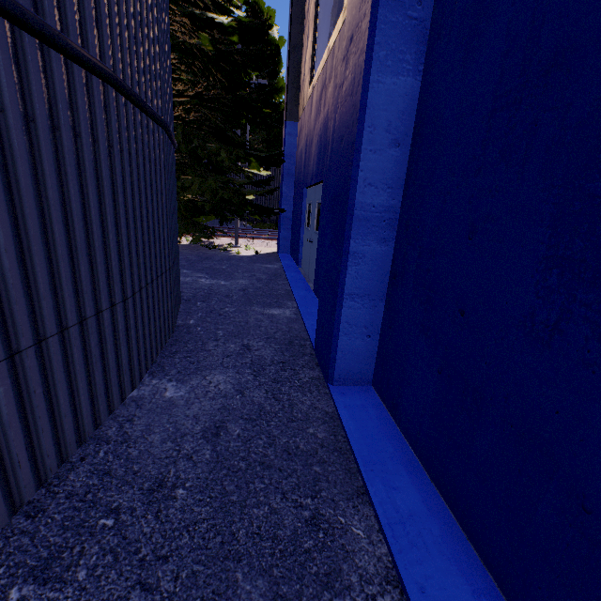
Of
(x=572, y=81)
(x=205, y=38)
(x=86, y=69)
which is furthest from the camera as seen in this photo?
(x=205, y=38)

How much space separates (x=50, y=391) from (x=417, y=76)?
3.71 m

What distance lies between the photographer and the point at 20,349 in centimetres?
178

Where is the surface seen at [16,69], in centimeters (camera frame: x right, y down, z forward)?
(-154, -125, 163)

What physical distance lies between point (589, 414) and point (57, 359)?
2.95 m

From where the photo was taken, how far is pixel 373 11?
2410 mm

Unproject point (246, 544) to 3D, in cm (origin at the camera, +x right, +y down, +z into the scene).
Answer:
(-32, 143, 177)

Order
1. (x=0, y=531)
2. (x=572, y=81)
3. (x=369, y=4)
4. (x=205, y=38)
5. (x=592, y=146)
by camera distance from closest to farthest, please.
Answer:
(x=592, y=146)
(x=572, y=81)
(x=0, y=531)
(x=369, y=4)
(x=205, y=38)

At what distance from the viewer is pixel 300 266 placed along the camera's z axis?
10055 millimetres

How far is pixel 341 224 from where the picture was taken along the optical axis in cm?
306

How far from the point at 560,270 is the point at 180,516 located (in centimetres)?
249

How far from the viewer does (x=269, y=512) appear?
196 centimetres

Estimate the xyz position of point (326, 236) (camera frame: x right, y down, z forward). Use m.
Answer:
(0.32, -0.80, 3.73)

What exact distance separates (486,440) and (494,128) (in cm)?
180

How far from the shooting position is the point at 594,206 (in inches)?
47.4

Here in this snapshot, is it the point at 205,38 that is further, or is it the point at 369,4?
the point at 205,38

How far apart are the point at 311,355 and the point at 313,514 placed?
7.40 feet

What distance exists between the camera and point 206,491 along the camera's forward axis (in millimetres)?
2070

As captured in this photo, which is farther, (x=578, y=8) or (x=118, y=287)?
(x=118, y=287)

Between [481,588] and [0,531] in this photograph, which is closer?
[481,588]

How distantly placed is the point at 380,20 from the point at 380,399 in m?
3.39

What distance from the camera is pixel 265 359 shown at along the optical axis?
3.93 metres

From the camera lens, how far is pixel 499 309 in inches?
65.4
